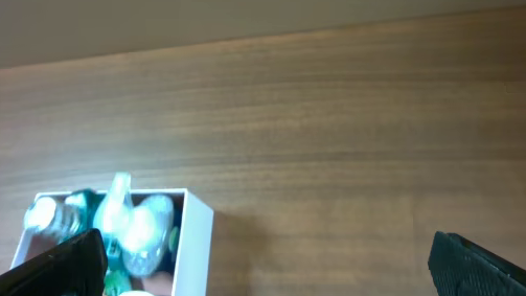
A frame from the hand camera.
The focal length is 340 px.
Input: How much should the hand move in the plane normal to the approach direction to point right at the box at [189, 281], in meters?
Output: left by 0.091 m, then down by 0.228 m
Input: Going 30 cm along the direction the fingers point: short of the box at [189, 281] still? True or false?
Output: false
